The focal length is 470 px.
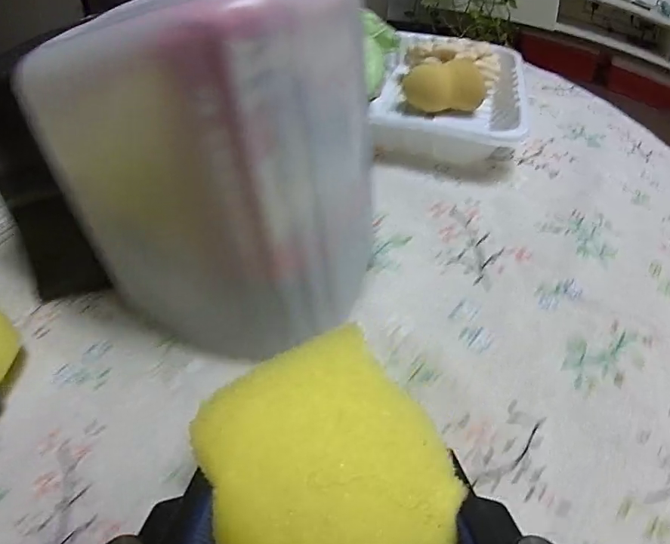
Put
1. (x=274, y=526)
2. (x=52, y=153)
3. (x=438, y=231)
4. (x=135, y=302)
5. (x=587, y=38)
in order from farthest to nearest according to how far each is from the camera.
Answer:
(x=587, y=38) → (x=438, y=231) → (x=135, y=302) → (x=52, y=153) → (x=274, y=526)

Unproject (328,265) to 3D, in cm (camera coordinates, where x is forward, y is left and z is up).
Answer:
(15.4, 0.2, 0.2)

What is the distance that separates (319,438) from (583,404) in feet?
0.36

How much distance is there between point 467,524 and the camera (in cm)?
7.8

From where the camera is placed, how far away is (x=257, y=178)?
119mm

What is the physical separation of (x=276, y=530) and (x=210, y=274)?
83mm

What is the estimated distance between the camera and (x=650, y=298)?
184mm

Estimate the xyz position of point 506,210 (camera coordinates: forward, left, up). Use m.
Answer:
(0.229, -0.089, 0.034)

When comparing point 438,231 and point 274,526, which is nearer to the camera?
point 274,526

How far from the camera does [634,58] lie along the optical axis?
1427 millimetres

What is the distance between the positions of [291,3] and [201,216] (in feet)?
0.21

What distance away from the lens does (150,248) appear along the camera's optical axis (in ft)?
0.47

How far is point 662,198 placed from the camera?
24.5 centimetres

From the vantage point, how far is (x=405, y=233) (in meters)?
0.22

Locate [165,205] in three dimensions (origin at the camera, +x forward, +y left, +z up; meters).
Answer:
(0.127, 0.049, 0.020)

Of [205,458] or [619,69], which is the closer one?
[205,458]

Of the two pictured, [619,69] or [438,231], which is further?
[619,69]

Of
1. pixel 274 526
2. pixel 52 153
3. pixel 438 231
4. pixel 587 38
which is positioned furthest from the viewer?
pixel 587 38

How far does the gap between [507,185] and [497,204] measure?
0.071ft

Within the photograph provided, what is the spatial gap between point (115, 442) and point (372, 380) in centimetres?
10.3

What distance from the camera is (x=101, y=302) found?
0.20 m

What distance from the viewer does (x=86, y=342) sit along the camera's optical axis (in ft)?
0.59

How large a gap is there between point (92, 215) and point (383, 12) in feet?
6.24
